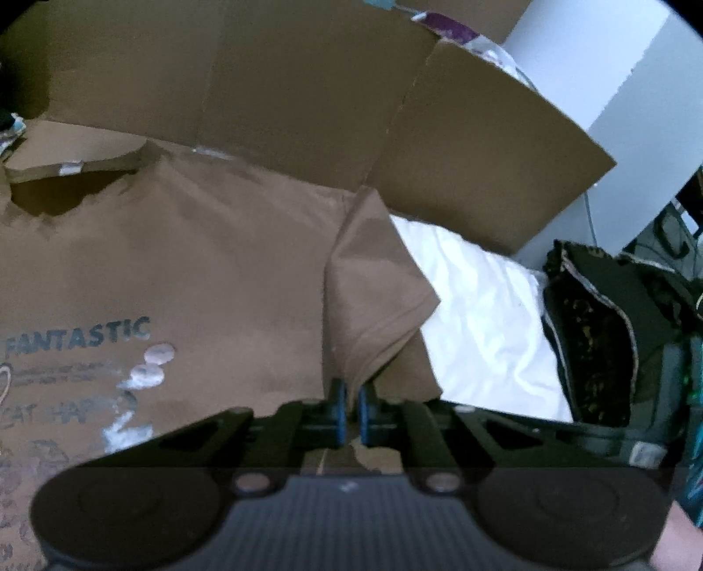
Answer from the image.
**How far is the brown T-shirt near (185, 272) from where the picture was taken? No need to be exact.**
Somewhere near 206 millimetres.

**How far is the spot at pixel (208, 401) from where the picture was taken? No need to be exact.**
Somewhere near 171 millimetres.

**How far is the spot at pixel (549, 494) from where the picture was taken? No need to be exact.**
Somewhere near 48 millimetres.

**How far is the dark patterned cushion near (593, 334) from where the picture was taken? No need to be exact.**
Somewhere near 282 millimetres.

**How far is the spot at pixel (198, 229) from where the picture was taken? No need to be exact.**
Somewhere near 228 millimetres.

